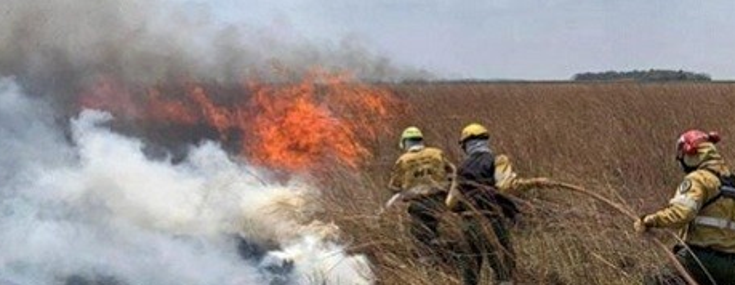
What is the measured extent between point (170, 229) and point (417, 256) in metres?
4.01

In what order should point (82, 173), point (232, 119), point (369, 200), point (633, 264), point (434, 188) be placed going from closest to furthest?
point (633, 264) < point (434, 188) < point (369, 200) < point (82, 173) < point (232, 119)

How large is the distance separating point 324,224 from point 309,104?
18.4 ft

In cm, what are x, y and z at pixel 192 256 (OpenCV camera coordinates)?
(-195, 128, 924)

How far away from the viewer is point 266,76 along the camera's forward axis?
54.0ft

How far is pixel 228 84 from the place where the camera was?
687 inches

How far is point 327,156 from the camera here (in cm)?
1305

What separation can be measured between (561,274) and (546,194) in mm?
2783

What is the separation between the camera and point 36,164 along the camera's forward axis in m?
13.8

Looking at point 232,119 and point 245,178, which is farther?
point 232,119

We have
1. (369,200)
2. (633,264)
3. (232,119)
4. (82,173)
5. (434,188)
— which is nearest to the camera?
(633,264)

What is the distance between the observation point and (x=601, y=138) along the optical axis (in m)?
12.5

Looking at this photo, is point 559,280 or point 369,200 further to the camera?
point 369,200

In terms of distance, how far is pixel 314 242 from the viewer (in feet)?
29.7

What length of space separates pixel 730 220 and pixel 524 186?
1333mm

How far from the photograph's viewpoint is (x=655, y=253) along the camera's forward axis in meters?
6.09

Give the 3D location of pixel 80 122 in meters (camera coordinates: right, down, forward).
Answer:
(-5.48, -0.38, 15.77)

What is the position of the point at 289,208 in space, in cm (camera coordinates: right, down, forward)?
(-96, 81, 1015)

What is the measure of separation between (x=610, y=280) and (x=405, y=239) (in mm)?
2149

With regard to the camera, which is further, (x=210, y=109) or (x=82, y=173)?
(x=210, y=109)

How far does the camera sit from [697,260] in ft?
17.0

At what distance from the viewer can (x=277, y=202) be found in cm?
1036

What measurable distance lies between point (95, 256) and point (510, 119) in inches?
311
